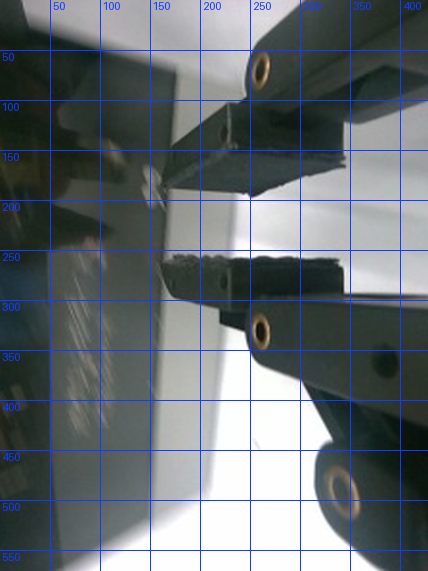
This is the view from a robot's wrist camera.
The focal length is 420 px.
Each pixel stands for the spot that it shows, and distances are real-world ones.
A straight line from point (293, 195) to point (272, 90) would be 2.8 inches long.
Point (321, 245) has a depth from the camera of 5.3 inches.
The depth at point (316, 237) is 5.3 inches.
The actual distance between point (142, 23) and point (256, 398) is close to 6.0 inches.
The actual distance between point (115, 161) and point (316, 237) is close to 2.8 inches.
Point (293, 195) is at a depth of 5.4 inches.
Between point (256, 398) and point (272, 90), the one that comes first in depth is point (272, 90).
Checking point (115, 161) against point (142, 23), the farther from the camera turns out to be point (142, 23).
